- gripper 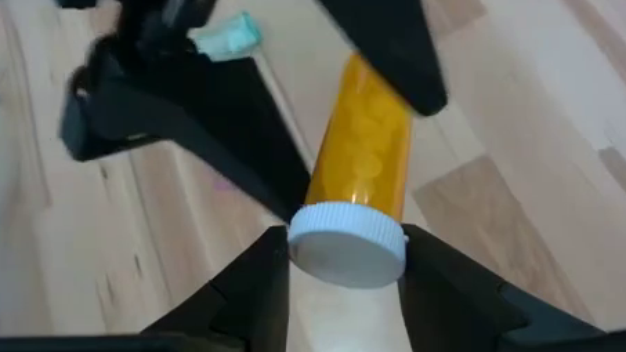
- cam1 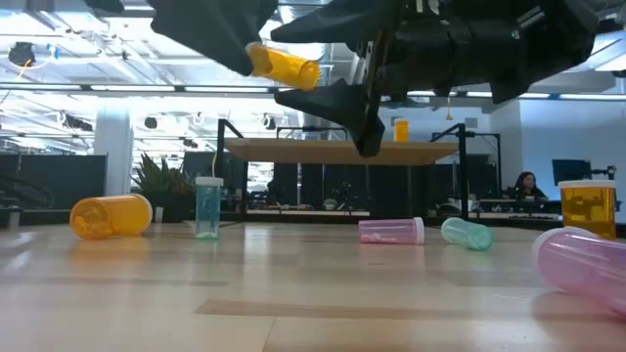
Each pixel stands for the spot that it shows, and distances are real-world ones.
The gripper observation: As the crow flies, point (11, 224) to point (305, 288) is 251 mm.
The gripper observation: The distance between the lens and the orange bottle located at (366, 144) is 102 mm.
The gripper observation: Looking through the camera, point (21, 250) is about 334 mm away.
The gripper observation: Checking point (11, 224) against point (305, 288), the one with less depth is point (305, 288).
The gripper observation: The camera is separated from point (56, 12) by 388 mm.
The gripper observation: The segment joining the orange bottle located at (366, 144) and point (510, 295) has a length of 45 mm.
